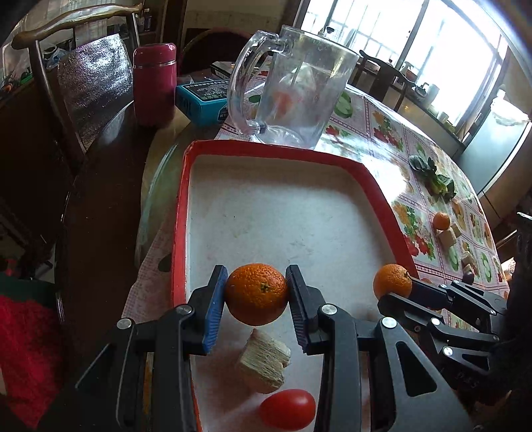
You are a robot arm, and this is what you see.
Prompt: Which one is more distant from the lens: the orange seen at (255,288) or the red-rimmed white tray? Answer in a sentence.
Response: The red-rimmed white tray is deeper.

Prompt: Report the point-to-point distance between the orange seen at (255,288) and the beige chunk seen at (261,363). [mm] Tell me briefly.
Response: Around 43 mm.

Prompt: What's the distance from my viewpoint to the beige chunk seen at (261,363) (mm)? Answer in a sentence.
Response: I'd say 88 mm.

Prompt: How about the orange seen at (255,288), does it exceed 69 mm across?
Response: no

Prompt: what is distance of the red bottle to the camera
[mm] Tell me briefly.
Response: Around 194 mm.

